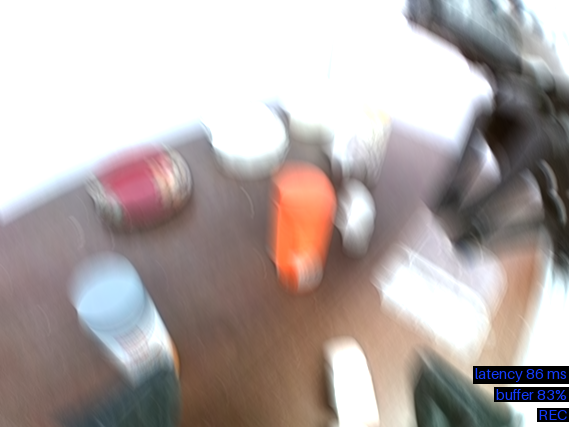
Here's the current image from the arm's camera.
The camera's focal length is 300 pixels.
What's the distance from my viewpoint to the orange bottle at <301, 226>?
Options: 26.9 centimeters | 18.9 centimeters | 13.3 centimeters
26.9 centimeters
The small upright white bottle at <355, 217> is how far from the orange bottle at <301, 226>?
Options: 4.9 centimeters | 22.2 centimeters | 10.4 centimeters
10.4 centimeters
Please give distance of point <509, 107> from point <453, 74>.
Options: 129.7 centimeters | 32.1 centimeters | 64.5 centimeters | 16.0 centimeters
64.5 centimeters
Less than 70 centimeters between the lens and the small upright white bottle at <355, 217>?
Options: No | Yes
Yes
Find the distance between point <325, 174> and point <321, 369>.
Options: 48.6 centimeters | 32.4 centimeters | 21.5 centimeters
32.4 centimeters
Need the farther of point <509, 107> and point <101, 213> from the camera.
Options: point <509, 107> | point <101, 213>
point <101, 213>
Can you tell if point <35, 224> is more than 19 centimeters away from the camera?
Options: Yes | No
Yes
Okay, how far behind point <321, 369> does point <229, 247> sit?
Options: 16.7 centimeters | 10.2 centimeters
10.2 centimeters
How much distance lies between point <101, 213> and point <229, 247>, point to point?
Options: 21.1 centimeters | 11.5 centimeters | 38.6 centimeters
21.1 centimeters
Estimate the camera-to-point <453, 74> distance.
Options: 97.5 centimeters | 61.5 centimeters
61.5 centimeters
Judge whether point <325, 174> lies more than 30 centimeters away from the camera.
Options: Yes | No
Yes
